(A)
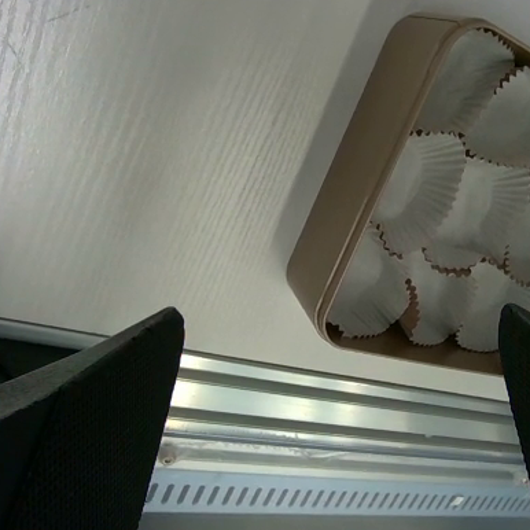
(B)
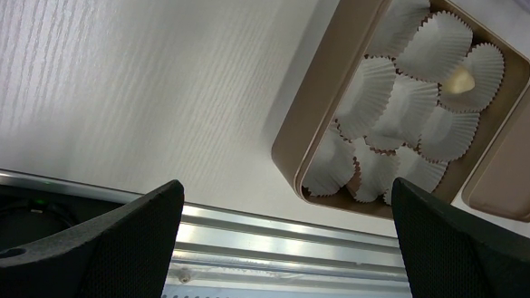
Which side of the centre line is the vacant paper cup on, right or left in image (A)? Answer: Right.
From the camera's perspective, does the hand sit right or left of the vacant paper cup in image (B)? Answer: Left.
